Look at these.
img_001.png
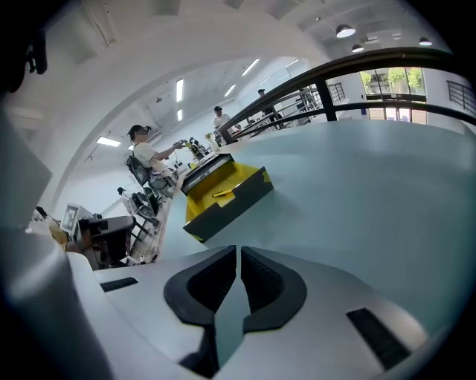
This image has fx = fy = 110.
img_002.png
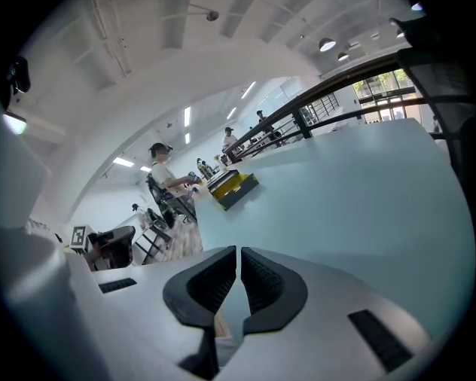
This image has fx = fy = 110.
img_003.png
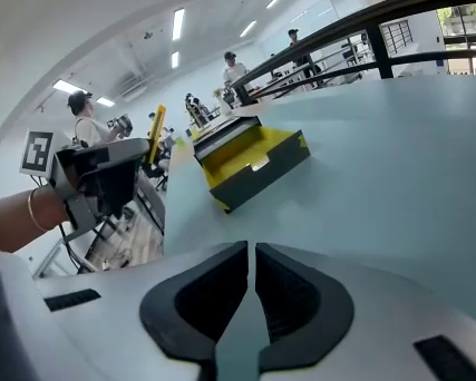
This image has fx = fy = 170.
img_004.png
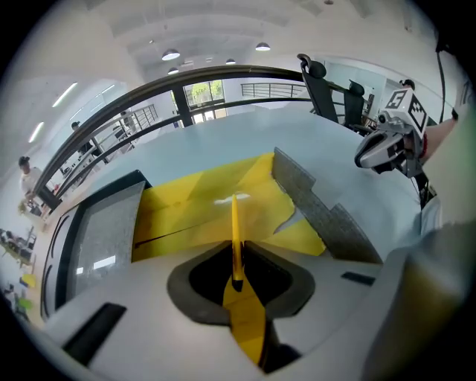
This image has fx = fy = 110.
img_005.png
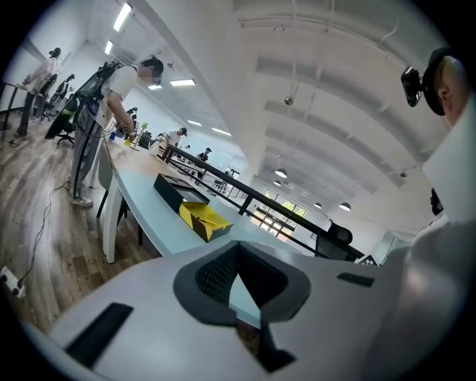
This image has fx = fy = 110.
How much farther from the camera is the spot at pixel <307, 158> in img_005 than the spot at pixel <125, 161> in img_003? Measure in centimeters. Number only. 411.0
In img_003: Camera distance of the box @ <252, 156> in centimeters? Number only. 41.0
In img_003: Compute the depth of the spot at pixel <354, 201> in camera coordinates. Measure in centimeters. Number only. 17.3
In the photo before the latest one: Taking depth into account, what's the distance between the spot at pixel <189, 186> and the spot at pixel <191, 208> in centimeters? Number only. 3.1
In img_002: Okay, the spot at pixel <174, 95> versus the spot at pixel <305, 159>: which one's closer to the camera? spot at pixel <305, 159>
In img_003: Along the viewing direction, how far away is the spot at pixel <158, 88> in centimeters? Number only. 475.2
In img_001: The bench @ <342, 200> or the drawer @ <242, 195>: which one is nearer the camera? bench
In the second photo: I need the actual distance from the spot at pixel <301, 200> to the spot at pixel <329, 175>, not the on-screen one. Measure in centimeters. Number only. 10.0
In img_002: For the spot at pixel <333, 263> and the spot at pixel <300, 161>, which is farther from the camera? spot at pixel <300, 161>
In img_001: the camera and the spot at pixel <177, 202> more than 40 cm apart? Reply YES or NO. YES
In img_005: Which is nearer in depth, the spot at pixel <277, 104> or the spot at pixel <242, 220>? spot at pixel <242, 220>
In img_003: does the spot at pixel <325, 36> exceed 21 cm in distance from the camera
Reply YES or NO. YES
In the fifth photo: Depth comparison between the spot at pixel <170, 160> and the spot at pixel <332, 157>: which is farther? spot at pixel <332, 157>
